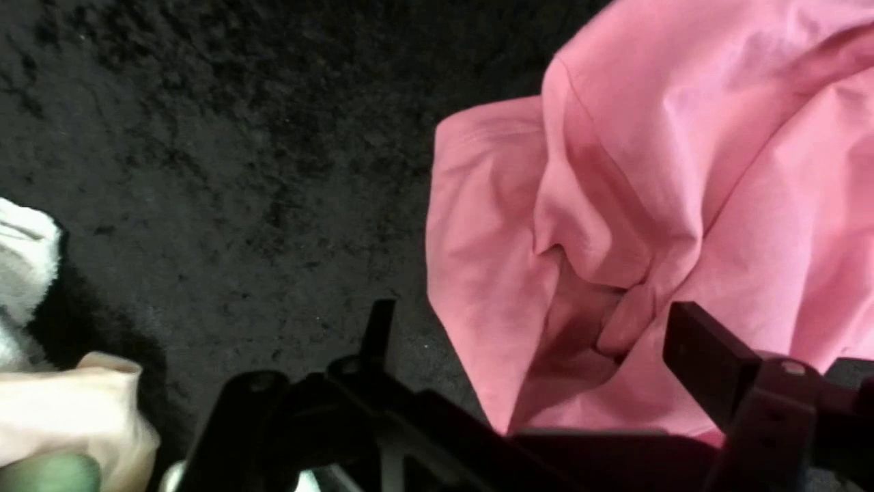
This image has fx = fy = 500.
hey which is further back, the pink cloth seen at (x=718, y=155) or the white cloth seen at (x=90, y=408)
white cloth
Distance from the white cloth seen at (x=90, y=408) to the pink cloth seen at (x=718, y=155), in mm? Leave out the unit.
288
